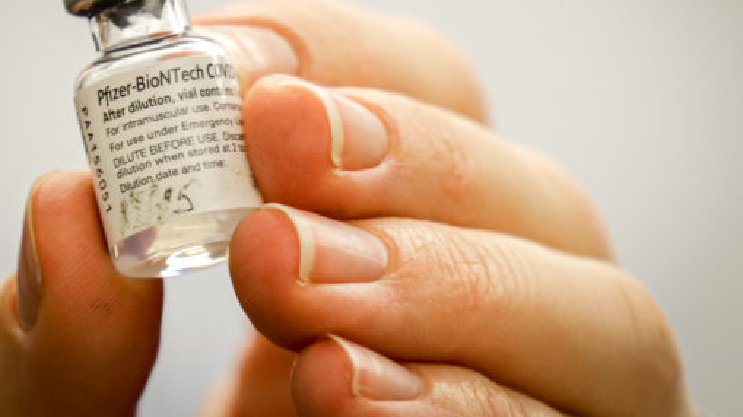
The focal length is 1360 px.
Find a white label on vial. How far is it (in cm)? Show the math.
Position in the image: (165, 143)
Edge pixels: (104, 223), (229, 63)
Span in pixels = sqrt((229 - 104)^2 + (223 - 63)^2) = 203 px
Physical span ≈ 2.0 cm
Depth = focal length * physical span / span in pixels = 1360 * 2.0 / 203 = 13.4 cm
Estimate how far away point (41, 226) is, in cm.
14.3
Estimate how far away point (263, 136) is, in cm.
13.7
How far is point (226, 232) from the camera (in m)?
0.136
